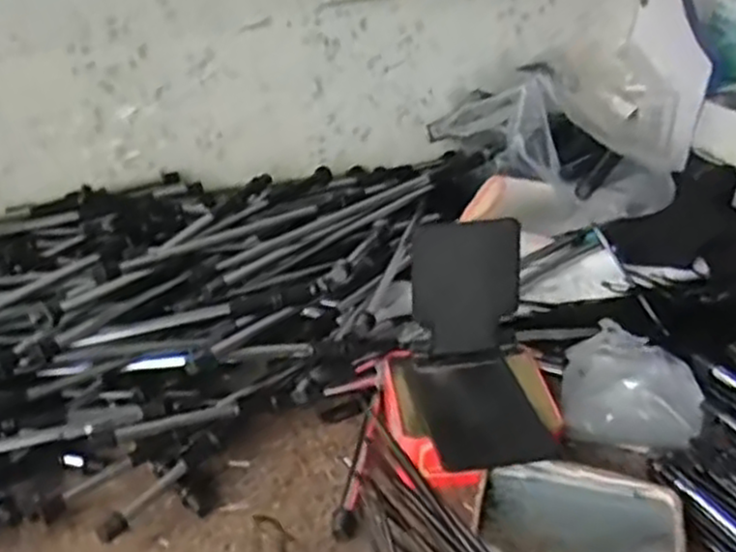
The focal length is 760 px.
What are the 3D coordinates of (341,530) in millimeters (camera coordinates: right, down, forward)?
(-18, 172, 510)

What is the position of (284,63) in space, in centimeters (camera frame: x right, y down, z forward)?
(-8.5, -21.6, 77.2)

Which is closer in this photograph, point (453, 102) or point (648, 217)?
point (648, 217)

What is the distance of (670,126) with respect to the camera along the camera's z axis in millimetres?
873

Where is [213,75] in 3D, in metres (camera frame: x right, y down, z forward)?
(-0.154, -0.199, 0.753)

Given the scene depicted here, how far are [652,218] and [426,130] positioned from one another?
0.263 m

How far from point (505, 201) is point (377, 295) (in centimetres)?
20.6

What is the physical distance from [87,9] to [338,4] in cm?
23.9

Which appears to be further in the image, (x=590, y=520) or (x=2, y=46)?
(x=2, y=46)

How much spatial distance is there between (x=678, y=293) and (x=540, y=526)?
0.925 ft

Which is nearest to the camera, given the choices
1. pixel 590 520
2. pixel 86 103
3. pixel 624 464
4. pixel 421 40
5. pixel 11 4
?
pixel 590 520

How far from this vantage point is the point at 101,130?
28.93 inches

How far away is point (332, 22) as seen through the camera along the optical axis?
767 millimetres

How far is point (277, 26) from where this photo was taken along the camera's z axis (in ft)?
2.453

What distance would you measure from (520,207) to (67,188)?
455 mm

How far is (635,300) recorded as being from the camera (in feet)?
2.217

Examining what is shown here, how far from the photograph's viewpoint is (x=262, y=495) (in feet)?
1.801

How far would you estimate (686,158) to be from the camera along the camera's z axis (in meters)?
0.839

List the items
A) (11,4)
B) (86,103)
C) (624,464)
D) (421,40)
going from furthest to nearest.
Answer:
(421,40) > (86,103) > (11,4) > (624,464)

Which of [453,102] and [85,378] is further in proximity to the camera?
[453,102]

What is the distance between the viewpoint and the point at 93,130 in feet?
2.401

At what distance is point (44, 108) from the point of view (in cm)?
70.4

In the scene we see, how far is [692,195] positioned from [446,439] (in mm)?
349
